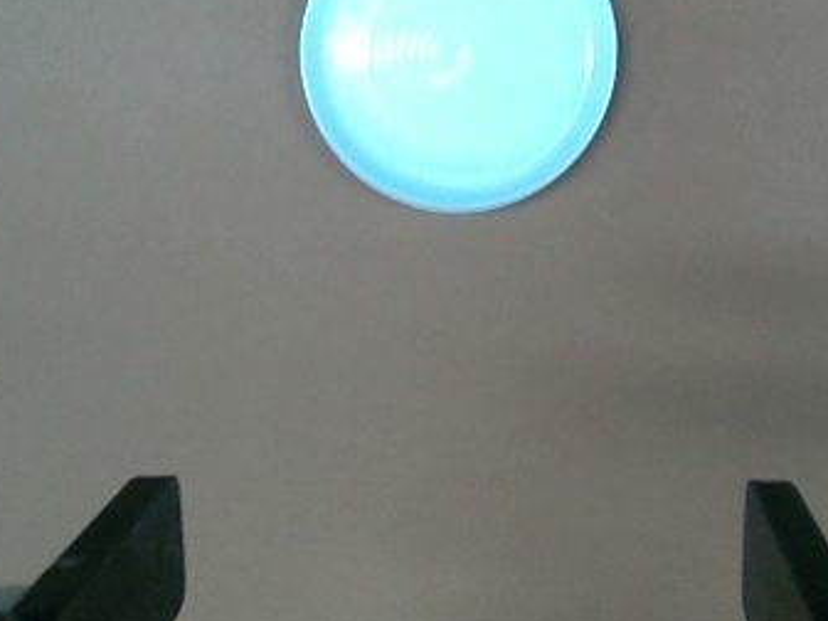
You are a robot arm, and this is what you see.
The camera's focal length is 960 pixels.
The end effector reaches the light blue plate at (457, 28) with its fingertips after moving 30 millimetres to the left, 112 millimetres up and 418 millimetres forward.
